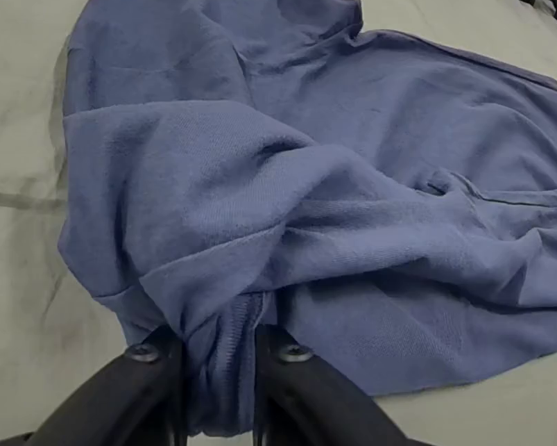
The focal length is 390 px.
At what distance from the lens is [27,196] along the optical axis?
0.156 meters

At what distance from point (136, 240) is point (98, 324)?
61mm

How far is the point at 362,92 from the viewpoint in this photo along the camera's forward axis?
258 millimetres

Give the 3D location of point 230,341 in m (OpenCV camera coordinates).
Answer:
(-0.012, 0.033, 0.106)

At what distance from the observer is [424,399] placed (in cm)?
18.4

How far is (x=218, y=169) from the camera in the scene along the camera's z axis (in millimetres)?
118

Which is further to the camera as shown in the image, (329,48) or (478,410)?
(329,48)

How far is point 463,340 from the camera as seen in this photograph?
0.197 metres

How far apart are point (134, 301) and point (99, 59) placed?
147 millimetres

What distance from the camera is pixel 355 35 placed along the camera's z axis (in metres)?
0.273

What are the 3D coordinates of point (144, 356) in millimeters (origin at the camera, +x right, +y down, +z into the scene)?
(-32, 34, 92)

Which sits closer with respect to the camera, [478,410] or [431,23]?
[478,410]

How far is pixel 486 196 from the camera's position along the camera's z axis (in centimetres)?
25.7

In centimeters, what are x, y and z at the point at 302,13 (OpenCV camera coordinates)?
(2.2, -15.3, 26.2)

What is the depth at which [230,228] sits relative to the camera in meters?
0.108

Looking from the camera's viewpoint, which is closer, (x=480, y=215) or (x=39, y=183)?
(x=39, y=183)

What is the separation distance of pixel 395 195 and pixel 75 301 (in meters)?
0.143

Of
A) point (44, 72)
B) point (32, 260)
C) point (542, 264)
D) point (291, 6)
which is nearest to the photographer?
point (32, 260)

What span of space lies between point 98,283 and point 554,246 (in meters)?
0.293

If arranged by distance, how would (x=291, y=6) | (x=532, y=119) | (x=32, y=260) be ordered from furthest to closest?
(x=532, y=119), (x=291, y=6), (x=32, y=260)

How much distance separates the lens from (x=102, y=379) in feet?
0.261

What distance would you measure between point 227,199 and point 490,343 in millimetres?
185

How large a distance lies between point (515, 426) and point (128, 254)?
0.235 meters
